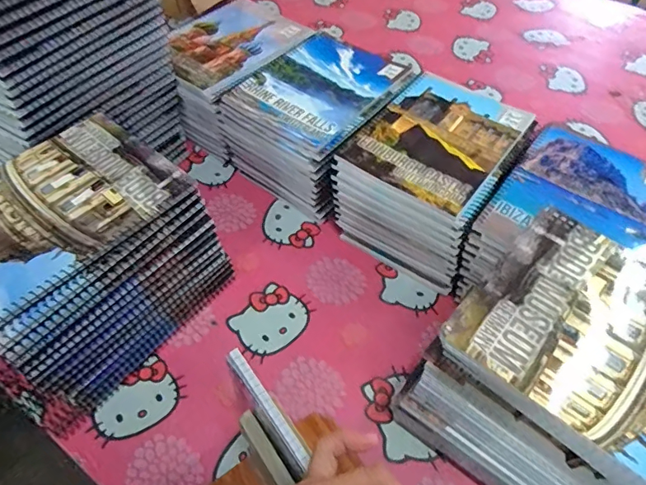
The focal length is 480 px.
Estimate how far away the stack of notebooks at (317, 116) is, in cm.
63.3
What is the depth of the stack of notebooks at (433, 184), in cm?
57.6
